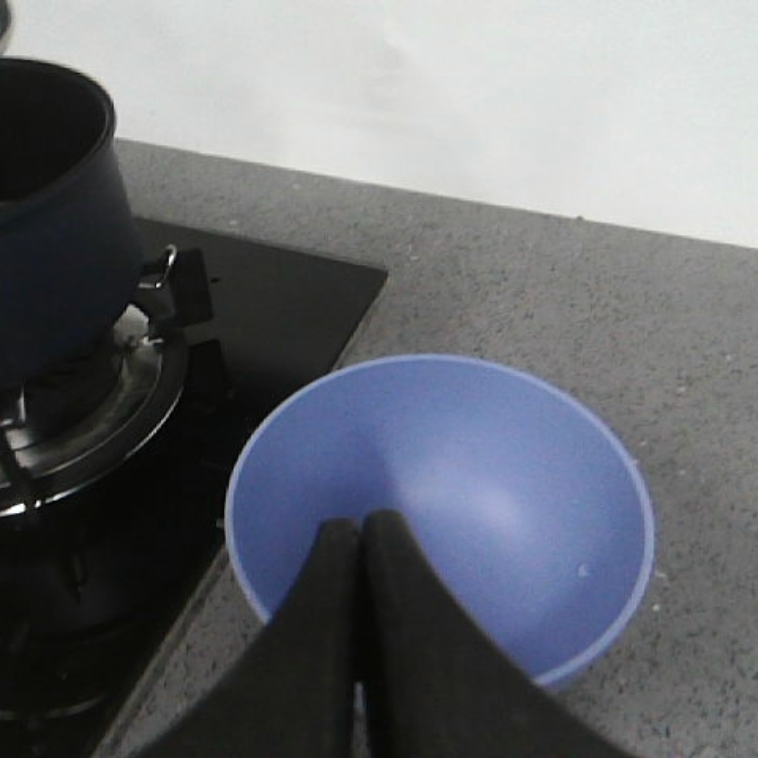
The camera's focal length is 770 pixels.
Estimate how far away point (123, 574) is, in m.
0.334
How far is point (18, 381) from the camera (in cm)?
32.6
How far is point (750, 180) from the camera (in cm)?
47.4
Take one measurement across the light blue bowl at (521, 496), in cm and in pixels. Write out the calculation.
True size ≈ 14.8 cm
Edges: (240, 459), (652, 556)
Apparent size = √((652 − 240)² + (556 − 459)²) = 423 px
